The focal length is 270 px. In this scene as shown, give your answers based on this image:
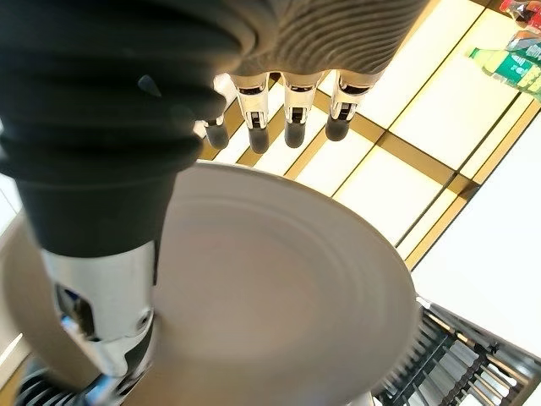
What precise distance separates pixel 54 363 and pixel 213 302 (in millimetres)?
95

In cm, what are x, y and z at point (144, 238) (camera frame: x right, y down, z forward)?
(-2.7, 0.5, 6.3)

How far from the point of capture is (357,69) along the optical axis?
0.276 ft

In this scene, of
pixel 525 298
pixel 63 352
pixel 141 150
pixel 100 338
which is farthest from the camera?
pixel 525 298

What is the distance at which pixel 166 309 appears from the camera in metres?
0.168

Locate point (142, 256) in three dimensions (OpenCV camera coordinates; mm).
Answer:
(-29, 10, 66)

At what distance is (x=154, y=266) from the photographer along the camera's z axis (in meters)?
0.073

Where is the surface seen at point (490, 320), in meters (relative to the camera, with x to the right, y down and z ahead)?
(0.262, 0.119, 0.299)

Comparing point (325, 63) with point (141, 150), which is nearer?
point (141, 150)

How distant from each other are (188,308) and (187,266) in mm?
32

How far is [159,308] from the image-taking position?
6.61 inches

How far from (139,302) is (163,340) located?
0.391ft

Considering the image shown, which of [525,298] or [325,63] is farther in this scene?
[525,298]

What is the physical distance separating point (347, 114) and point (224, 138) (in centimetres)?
7.4

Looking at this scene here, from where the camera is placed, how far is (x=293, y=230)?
0.133 m

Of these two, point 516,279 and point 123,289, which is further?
point 516,279

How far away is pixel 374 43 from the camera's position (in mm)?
70

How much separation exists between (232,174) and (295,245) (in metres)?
0.054

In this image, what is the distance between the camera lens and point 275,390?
0.562 feet

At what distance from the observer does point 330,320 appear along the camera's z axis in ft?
0.519

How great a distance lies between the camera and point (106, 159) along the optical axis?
0.156 feet

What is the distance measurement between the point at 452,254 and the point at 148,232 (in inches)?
24.54

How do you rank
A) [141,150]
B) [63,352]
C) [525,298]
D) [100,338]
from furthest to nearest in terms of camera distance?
[525,298], [63,352], [100,338], [141,150]
